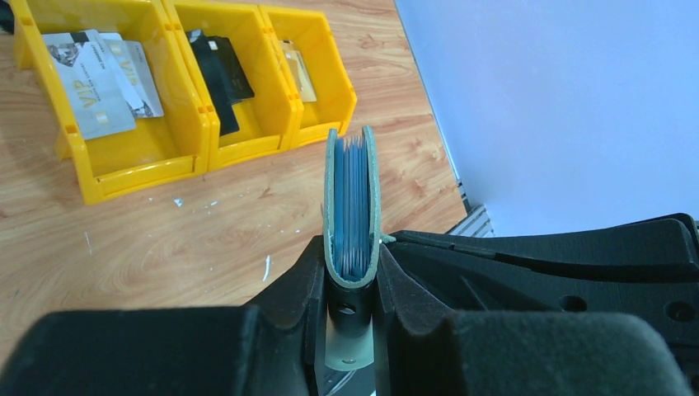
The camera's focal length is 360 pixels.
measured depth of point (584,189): 77.2 cm
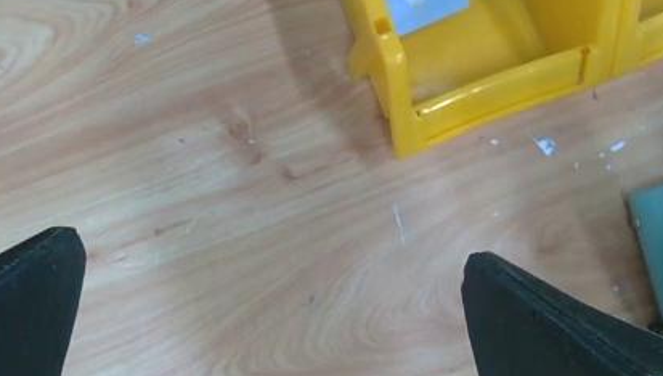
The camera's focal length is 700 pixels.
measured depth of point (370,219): 38.0 cm
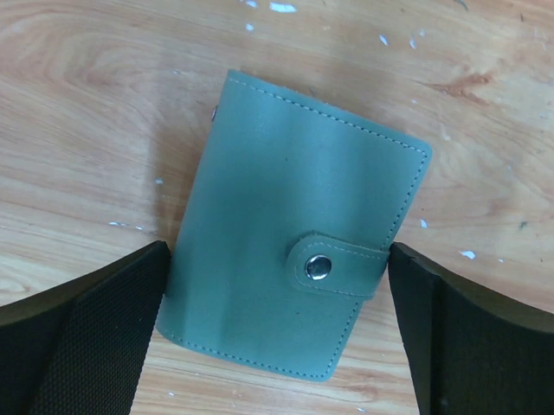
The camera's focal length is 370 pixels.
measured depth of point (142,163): 14.5 cm
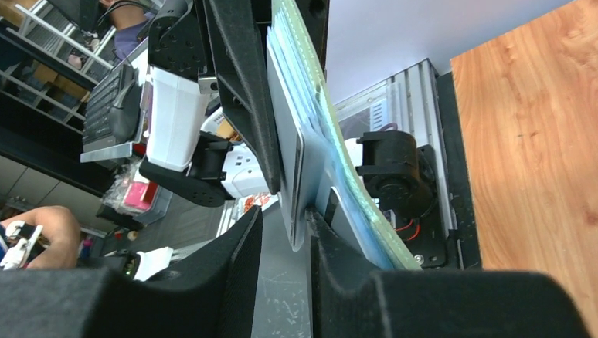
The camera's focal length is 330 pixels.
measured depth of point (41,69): 368.1 cm
